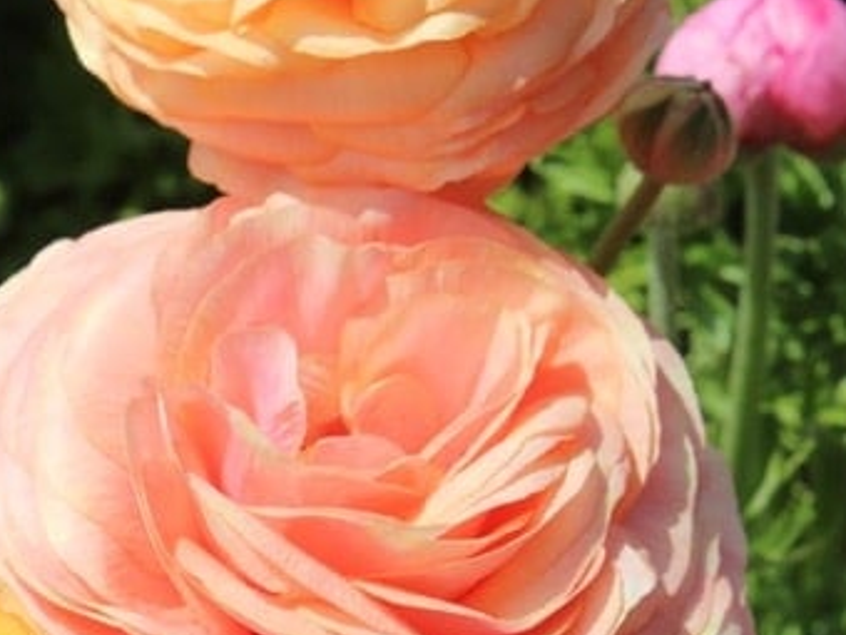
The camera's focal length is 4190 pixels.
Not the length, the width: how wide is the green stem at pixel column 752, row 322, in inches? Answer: roughly 0.2 inches
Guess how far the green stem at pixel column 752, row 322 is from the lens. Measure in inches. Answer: 25.6 inches from the camera.
